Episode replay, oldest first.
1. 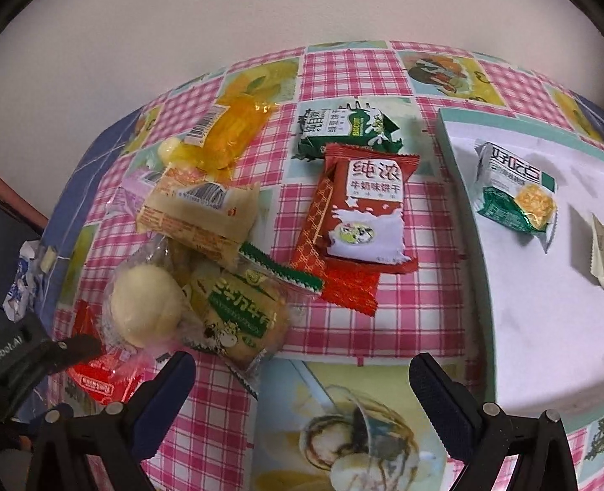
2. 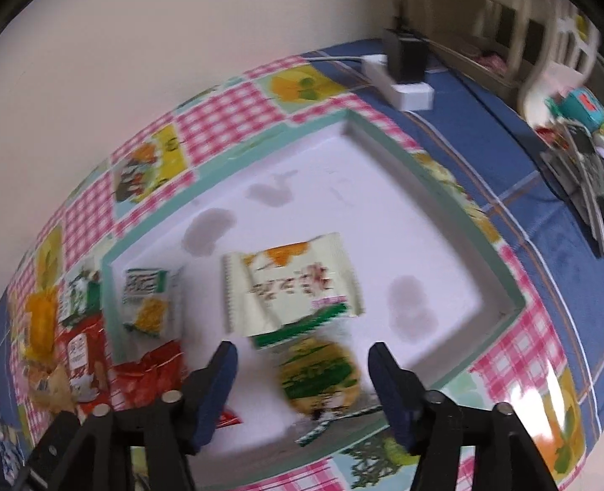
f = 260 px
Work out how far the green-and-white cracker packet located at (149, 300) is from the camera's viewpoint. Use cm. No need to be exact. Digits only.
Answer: 17
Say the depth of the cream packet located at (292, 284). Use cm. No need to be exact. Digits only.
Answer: 16
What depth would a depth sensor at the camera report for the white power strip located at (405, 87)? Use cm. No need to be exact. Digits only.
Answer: 24
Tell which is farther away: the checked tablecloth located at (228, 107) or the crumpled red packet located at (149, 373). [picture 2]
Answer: checked tablecloth
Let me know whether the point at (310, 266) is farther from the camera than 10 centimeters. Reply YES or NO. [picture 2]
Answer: YES.
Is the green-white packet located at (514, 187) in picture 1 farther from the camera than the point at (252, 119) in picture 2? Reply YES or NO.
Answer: NO.
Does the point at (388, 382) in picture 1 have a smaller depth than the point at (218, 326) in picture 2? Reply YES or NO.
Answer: YES.
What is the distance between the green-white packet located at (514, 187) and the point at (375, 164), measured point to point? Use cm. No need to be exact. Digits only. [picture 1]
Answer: 9
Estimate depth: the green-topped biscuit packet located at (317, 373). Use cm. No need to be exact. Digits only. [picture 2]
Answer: 13
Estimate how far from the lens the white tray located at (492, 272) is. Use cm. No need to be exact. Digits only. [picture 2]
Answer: 15
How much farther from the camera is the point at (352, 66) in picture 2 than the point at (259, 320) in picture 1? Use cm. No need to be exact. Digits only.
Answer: 19
